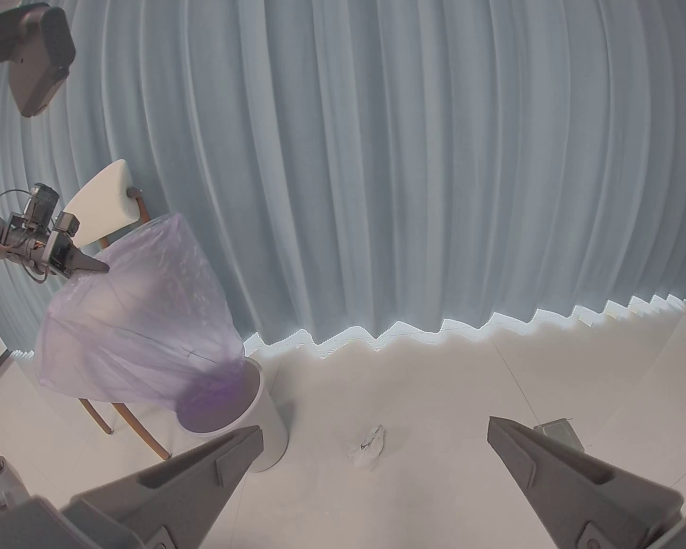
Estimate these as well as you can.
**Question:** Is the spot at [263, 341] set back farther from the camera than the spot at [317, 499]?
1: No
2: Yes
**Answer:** 2

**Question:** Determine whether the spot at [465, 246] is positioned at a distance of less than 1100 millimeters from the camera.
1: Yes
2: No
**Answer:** 1

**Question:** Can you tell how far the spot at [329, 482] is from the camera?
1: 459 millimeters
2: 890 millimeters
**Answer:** 1

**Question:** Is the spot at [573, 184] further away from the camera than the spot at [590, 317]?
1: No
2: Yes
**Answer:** 1

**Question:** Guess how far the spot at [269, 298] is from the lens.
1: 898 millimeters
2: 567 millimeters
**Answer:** 1

